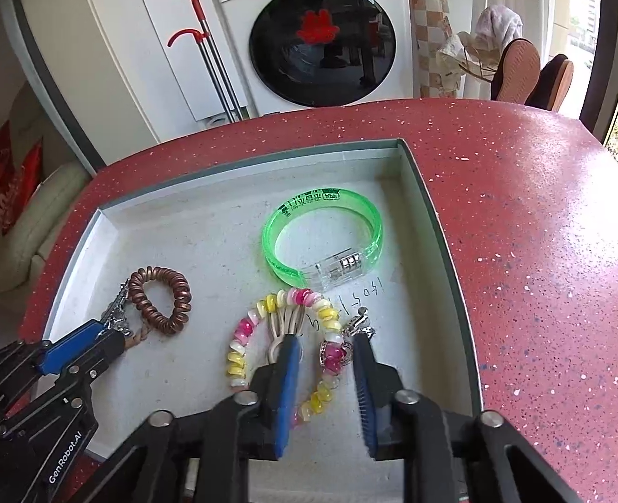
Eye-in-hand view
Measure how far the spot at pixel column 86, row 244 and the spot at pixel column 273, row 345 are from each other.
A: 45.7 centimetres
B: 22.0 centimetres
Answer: B
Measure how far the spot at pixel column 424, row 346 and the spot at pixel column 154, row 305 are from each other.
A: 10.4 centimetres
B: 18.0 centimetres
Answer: B
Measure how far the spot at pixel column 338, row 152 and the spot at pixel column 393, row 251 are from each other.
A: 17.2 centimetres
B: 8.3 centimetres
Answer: B
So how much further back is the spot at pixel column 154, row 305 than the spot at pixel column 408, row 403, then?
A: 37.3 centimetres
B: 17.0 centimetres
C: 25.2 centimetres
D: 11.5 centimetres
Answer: D
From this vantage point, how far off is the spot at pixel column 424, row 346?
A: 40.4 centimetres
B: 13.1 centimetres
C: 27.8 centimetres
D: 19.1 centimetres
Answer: B
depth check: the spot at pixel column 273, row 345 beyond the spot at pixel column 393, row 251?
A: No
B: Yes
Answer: A
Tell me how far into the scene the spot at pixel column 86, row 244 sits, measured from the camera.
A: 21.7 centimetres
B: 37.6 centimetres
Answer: A
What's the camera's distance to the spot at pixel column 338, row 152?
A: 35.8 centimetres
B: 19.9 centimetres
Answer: B
